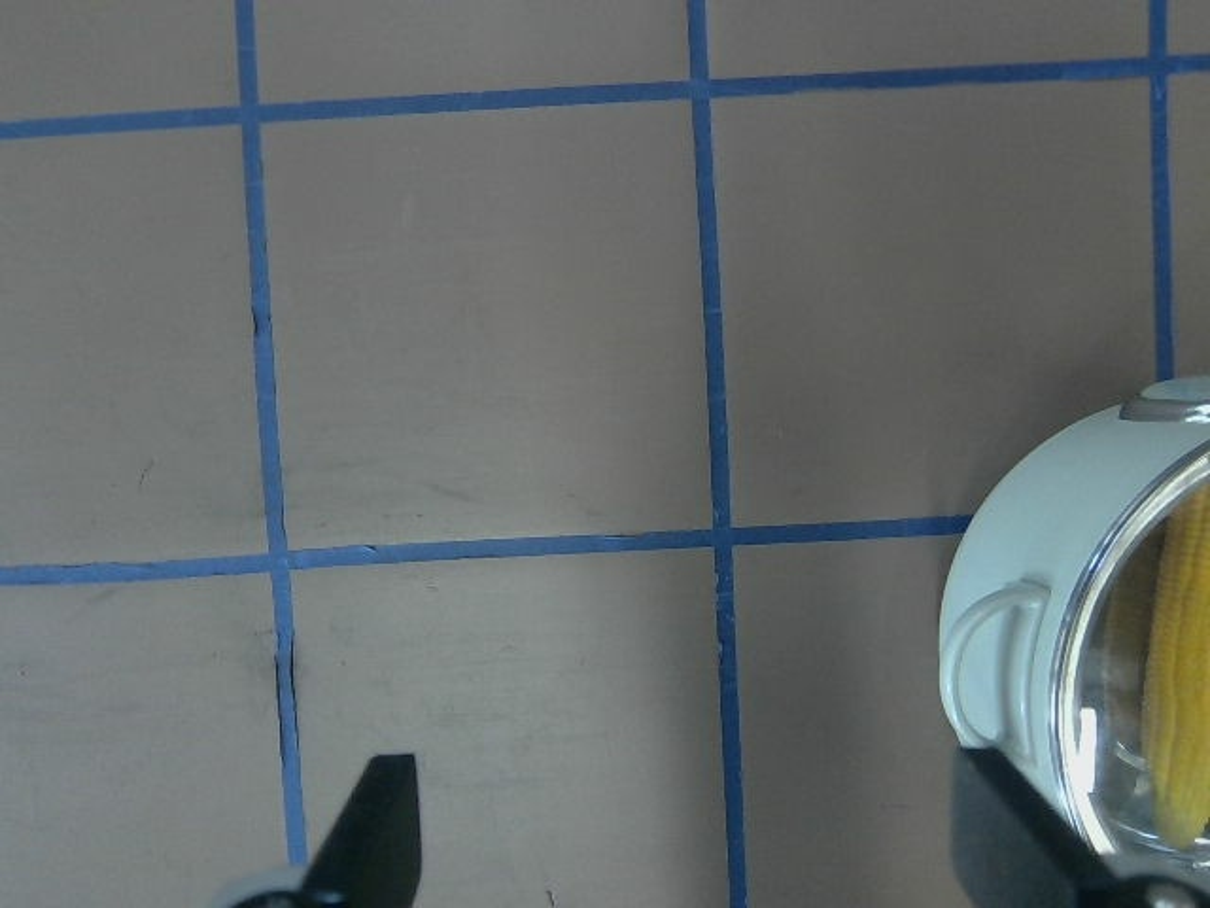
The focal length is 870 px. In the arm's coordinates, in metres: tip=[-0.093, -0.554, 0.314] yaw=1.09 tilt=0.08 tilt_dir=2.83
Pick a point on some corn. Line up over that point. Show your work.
Corn: at (1178, 651)
Spot straight below the gripper: (642, 549)
Error right in the picture ≈ 0.243 m
Error up in the picture ≈ -0.040 m
Picture right, in the arm's axes = (cos(yaw), sin(yaw)) = (cos(1.09), sin(1.09)) = (0.462, 0.887)
Picture up, in the arm's axes = (-sin(yaw), cos(yaw)) = (-0.887, 0.462)
Move = error right · picture right + error up · picture up = 0.243 · (0.462, 0.887) + (-0.040) · (-0.887, 0.462) = (0.148, 0.197) m
Goal = tip + move = (-0.093, -0.554) + (0.148, 0.197) = (0.055, -0.357) m
Distance to move = √(0.148² + 0.197²) = 0.246 m
Already lined up (within 0.02 m)? 0.246 ≥ 0.02, so no
